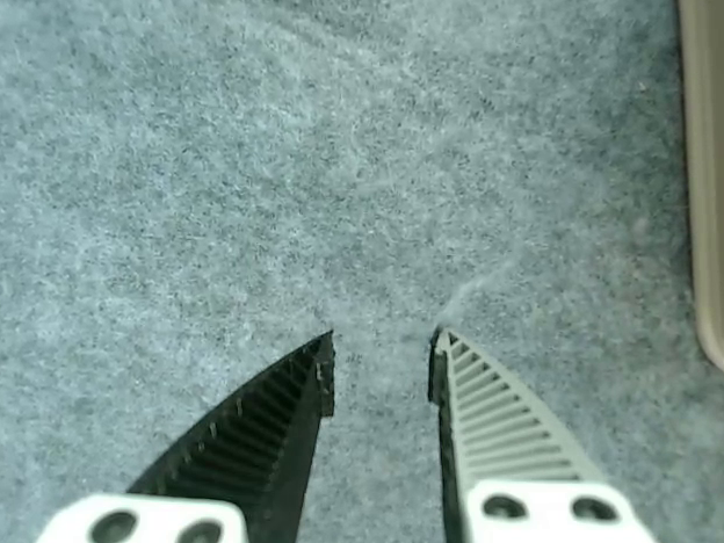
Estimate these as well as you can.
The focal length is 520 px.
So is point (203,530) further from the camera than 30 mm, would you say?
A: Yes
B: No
A: Yes
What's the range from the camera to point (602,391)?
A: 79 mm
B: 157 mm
B: 157 mm
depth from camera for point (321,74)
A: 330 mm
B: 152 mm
B: 152 mm
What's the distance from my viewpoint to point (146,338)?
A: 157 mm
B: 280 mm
A: 157 mm
